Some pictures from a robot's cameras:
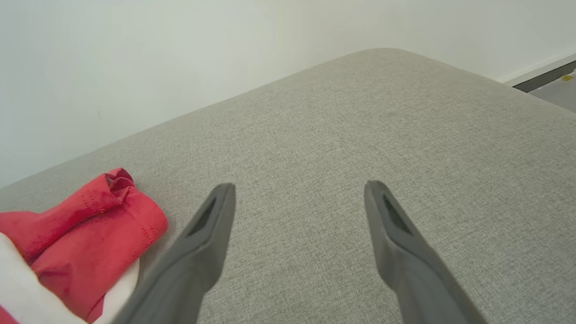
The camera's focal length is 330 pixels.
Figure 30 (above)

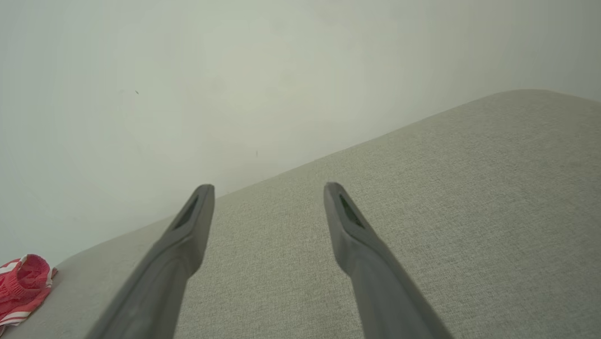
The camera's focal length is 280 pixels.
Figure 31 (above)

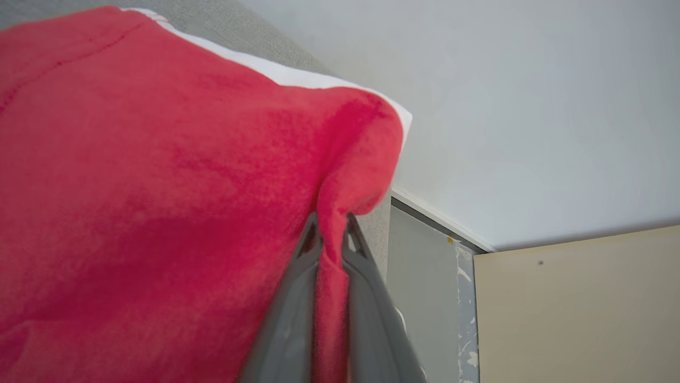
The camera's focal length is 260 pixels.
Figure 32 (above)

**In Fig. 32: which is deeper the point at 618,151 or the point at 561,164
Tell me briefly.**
The point at 561,164 lies farther out.

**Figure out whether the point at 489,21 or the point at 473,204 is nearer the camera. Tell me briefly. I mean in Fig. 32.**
That would be the point at 489,21.

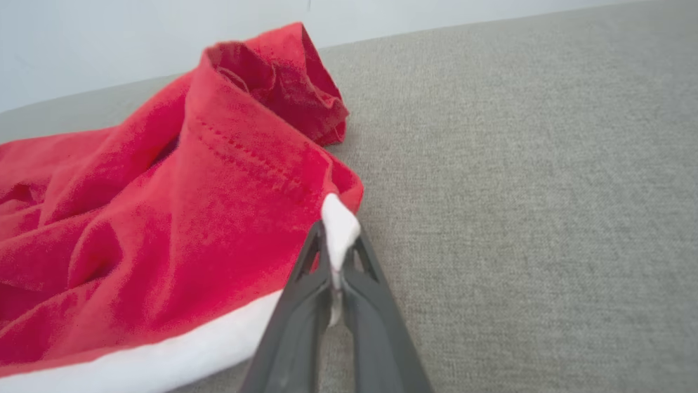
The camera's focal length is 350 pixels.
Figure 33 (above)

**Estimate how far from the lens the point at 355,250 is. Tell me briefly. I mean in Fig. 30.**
Around 0.200 metres.

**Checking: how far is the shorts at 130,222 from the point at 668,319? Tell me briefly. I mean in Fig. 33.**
0.189 metres or so.

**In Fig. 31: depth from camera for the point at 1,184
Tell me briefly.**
I'd say 0.689 metres.

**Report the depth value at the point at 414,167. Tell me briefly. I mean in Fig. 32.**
Approximately 0.653 metres.

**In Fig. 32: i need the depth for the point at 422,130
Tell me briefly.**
About 0.539 metres from the camera.

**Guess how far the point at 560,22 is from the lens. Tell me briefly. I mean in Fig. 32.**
0.334 metres, roughly.

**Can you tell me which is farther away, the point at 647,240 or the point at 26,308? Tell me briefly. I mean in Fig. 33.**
Probably the point at 26,308.

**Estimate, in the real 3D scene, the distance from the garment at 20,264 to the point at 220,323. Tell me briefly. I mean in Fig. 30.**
Straight line: 0.124 metres.

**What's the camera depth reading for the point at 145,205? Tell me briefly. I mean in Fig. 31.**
The point at 145,205 sits about 0.725 metres away.

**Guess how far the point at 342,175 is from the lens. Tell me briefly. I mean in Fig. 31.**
Maybe 0.395 metres.

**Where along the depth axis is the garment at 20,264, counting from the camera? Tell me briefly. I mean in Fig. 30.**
Its depth is about 0.195 metres.

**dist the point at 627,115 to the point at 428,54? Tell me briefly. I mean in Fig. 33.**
~0.142 metres

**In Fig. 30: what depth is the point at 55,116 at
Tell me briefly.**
It's about 0.593 metres away.

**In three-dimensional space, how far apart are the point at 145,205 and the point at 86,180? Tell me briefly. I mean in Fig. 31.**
About 0.169 metres.

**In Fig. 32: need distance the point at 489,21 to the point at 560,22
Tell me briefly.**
0.093 metres

